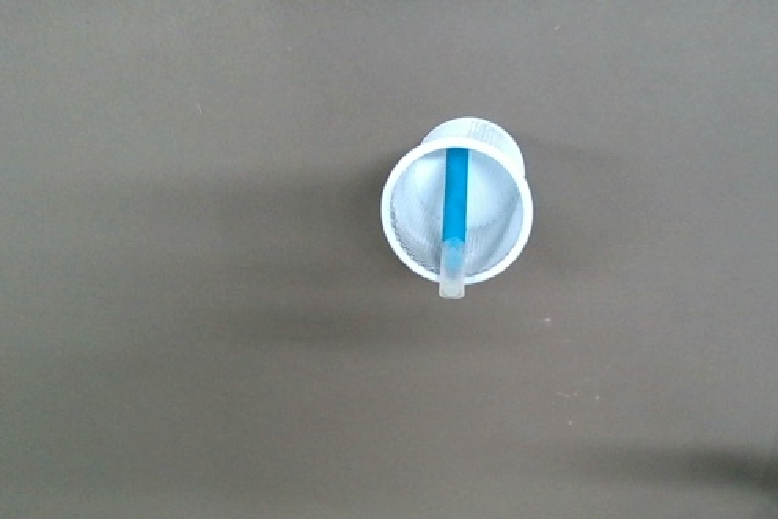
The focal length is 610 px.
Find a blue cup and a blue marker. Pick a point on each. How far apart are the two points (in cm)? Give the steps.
Blue cup: at (396, 195), depth ≈ 38.1 cm
Blue marker: at (456, 211), depth ≈ 38.7 cm
Gap in the image plane ≈ 3.9 cm
Depth gap = 38.7 - 38.1 = 0.6 cm
Total distance = √(gap in the image plane² + depth gap²) = √(3.9² + 0.6²) = 3.9 cm
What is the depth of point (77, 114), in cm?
45.8
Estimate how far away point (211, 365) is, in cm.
55.0
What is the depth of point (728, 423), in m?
0.525
